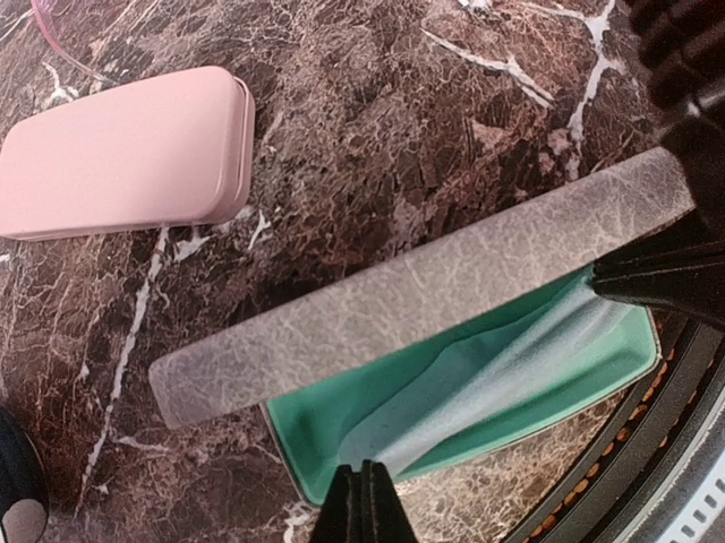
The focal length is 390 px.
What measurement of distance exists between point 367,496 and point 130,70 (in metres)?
0.24

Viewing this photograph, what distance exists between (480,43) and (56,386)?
0.30m

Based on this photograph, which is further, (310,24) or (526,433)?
(310,24)

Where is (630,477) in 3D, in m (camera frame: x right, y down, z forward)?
(0.138, 0.102, 0.140)

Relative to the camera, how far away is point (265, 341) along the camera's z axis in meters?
0.08

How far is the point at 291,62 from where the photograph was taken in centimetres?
16.9

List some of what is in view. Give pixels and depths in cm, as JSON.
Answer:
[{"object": "closed oblong pink case", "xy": [124, 153], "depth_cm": 14.3}]

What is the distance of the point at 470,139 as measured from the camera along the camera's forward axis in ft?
0.52

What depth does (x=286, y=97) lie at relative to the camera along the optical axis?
16.8 cm

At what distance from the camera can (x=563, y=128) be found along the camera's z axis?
15.3 cm

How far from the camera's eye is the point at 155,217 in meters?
0.14

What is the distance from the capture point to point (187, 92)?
14.2cm

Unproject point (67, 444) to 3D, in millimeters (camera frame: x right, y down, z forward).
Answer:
(-171, 103, 174)

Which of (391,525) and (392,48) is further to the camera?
(392,48)

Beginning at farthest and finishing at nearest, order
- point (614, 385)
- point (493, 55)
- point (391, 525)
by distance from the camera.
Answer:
point (493, 55), point (614, 385), point (391, 525)

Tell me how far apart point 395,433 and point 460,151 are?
11.9cm

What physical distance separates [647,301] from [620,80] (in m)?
0.13

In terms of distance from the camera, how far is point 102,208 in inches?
5.66
